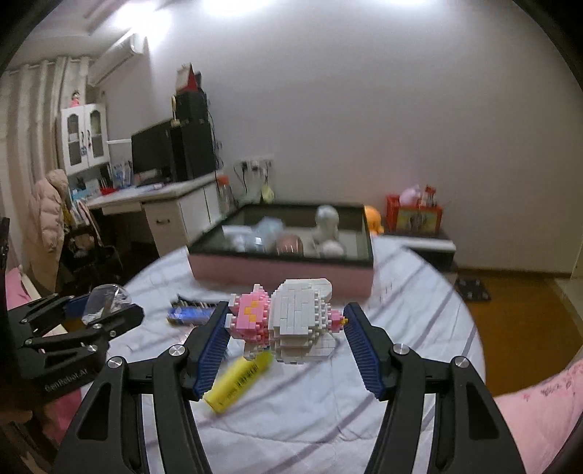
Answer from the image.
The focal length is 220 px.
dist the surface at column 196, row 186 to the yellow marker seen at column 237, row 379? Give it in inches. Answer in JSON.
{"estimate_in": 48.3}
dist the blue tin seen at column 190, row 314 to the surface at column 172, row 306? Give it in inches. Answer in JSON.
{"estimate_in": 1.9}
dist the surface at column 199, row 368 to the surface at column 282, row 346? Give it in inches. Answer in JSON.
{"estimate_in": 1.5}
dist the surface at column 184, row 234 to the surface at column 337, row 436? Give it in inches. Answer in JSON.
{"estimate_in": 47.2}
